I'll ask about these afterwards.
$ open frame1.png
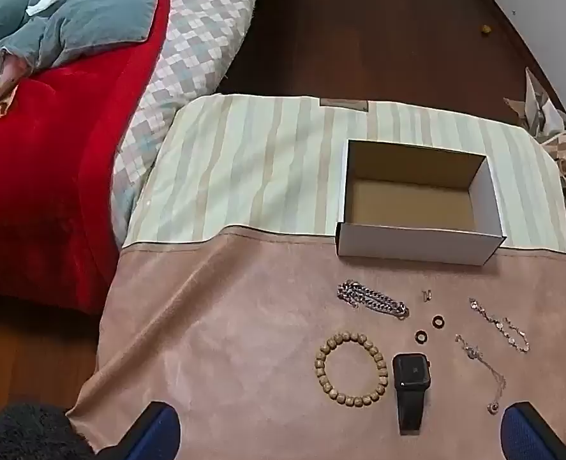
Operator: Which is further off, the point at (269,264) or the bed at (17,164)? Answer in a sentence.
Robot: That's the bed at (17,164).
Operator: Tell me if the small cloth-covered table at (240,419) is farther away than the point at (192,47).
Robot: no
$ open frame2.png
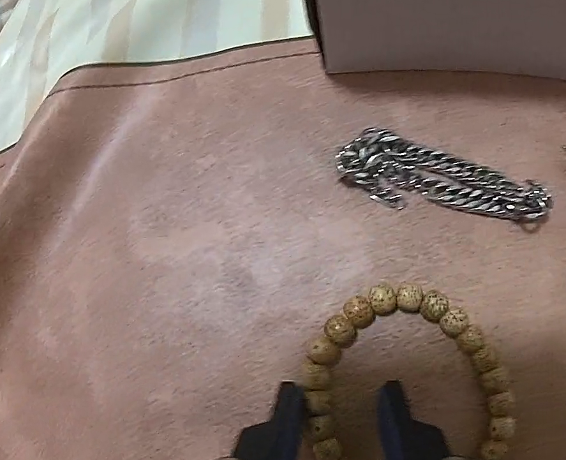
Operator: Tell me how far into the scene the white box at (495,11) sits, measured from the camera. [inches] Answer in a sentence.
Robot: Its depth is about 4.3 inches.
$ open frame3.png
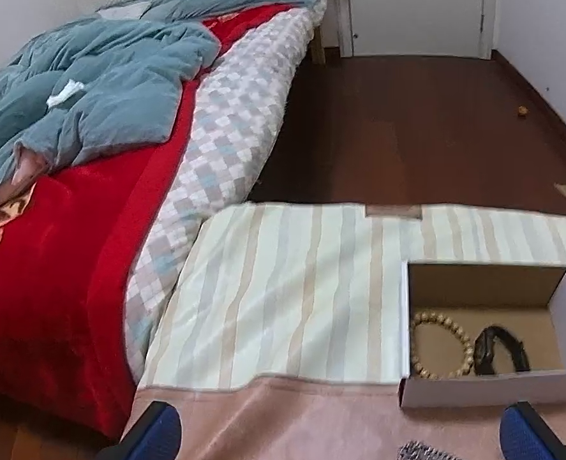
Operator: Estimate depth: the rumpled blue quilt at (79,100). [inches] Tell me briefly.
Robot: 28.6 inches or so.
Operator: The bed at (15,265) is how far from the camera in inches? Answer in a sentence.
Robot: The bed at (15,265) sits about 19.4 inches away.
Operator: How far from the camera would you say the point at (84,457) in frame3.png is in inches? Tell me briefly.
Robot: Close to 29.7 inches.
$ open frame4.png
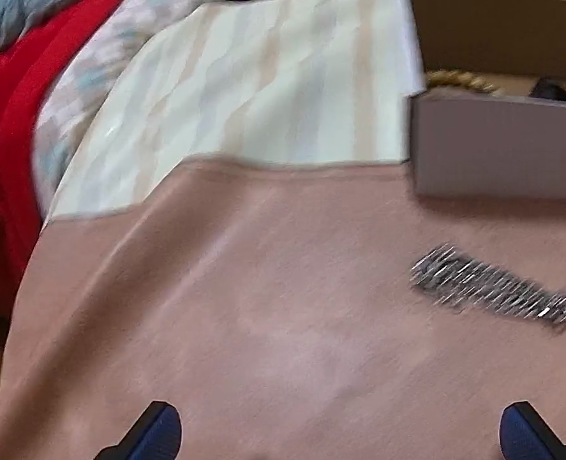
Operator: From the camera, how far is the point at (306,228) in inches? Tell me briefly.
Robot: Somewhere near 8.0 inches.
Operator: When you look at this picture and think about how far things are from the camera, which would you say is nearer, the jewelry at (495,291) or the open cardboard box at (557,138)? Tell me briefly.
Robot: the open cardboard box
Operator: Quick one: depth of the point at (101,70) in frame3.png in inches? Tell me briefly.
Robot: Maybe 34.0 inches.
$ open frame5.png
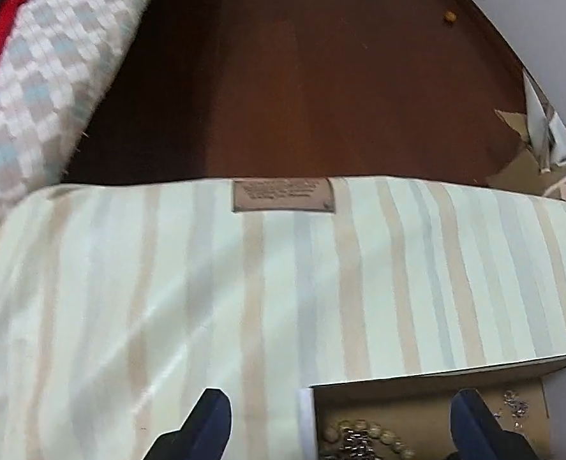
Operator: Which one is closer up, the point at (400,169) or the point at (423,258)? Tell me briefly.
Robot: The point at (423,258), I think.
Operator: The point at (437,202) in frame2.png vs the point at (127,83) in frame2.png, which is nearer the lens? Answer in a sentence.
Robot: I'd say the point at (437,202) in frame2.png.
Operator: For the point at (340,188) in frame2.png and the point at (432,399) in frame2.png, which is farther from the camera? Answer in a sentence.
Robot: The point at (340,188) in frame2.png lies farther out.
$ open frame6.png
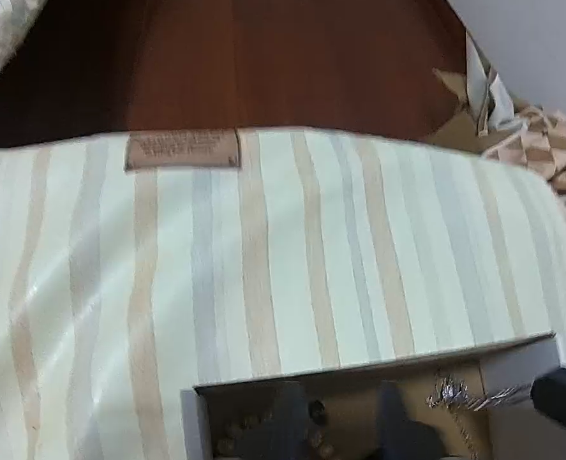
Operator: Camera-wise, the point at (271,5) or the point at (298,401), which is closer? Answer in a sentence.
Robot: That's the point at (298,401).
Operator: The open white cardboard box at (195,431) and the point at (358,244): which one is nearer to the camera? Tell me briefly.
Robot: Should be the open white cardboard box at (195,431).
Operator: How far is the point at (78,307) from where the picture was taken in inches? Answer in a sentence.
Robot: It's 7.5 inches away.
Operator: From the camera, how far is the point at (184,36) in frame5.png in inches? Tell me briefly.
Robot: 47.3 inches, roughly.
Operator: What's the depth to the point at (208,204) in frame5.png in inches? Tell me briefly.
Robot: 11.2 inches, roughly.
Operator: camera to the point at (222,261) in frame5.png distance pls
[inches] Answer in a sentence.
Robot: That's 10.2 inches.
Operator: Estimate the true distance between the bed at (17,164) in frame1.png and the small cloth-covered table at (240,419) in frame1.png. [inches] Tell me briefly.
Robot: roughly 20.1 inches
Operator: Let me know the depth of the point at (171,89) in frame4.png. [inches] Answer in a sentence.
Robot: The point at (171,89) in frame4.png sits about 12.0 inches away.
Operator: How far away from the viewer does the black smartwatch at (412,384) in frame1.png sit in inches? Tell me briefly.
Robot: 12.5 inches from the camera.
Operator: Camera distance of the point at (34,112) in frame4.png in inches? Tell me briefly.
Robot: About 11.9 inches from the camera.
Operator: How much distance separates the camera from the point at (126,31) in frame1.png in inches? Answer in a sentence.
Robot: I'd say 25.5 inches.
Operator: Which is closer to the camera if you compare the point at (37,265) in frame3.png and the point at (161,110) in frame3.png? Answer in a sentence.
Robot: The point at (37,265) in frame3.png sits closer.
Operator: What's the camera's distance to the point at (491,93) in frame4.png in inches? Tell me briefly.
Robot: Maybe 8.6 inches.
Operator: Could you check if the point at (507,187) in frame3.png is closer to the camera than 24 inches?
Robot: no
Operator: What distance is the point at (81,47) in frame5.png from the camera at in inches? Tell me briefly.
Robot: 16.6 inches, roughly.
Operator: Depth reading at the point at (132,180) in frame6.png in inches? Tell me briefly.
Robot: Maybe 8.9 inches.
